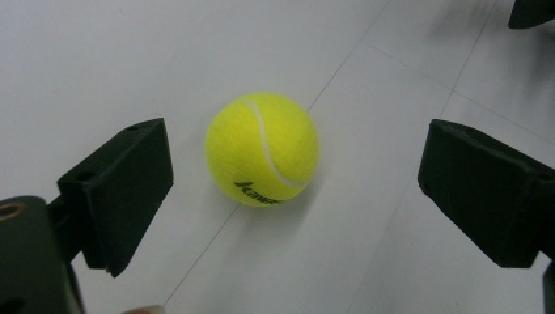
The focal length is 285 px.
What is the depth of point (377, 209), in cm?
19.8
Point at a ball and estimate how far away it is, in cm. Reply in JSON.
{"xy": [262, 150], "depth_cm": 14.0}
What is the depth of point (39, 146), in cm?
19.1
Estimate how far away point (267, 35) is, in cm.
25.5
